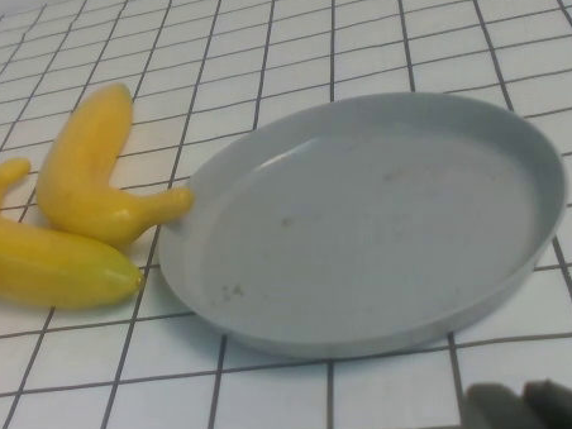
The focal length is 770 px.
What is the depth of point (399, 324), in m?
0.320
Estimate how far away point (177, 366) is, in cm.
34.5
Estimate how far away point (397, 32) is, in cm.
52.3
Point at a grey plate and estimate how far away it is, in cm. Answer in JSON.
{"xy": [370, 223], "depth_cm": 37.6}
